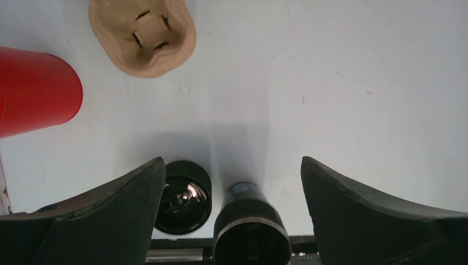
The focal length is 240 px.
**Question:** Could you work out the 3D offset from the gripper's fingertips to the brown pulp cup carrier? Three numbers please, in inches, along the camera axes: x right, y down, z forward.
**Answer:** (-4.6, -6.1, 6.2)

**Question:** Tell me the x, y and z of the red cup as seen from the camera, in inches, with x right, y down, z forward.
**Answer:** (-8.9, -2.1, 10.8)

